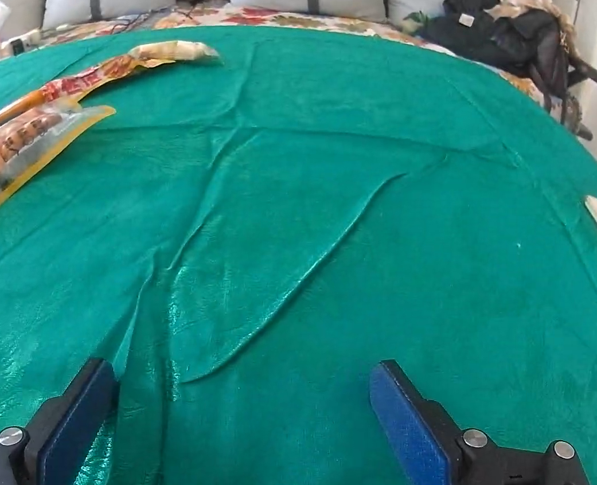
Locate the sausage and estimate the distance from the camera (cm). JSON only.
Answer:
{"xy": [12, 109], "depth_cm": 21.2}

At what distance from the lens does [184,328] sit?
123 mm

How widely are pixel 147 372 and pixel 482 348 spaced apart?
0.133m

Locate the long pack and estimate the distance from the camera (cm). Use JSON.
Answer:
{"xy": [140, 59], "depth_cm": 29.8}

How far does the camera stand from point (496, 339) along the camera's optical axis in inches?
5.37

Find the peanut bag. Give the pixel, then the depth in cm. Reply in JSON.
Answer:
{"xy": [8, 163], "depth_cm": 16.1}

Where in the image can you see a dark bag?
(512, 25)

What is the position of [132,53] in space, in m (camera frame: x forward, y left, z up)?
(0.305, 0.164, 0.204)

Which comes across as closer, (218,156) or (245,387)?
(245,387)

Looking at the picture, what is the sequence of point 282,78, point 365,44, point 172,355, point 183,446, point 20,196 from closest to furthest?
point 183,446 → point 172,355 → point 20,196 → point 282,78 → point 365,44

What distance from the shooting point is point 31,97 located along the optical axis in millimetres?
216

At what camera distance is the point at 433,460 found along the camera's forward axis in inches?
2.62

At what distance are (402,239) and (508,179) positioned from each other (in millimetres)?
137

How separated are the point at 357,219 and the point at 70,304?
0.455ft

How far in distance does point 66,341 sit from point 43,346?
0.010 metres

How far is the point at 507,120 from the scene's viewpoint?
334 millimetres

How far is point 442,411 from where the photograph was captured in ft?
0.270

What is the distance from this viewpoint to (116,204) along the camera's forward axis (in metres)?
0.166

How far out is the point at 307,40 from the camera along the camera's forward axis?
0.438 m

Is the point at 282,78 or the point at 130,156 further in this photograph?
the point at 282,78

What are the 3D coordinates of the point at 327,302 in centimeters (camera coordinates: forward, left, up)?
(13.9, -1.2, -2.4)
